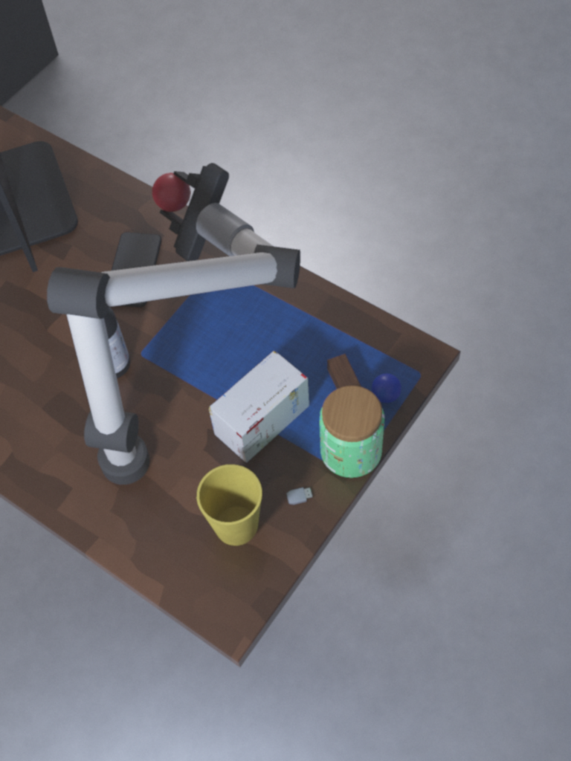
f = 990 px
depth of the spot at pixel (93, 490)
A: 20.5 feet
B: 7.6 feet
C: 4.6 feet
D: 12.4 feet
C
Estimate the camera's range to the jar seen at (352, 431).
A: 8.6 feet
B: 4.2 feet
B
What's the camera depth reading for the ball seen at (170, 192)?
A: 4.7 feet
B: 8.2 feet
A
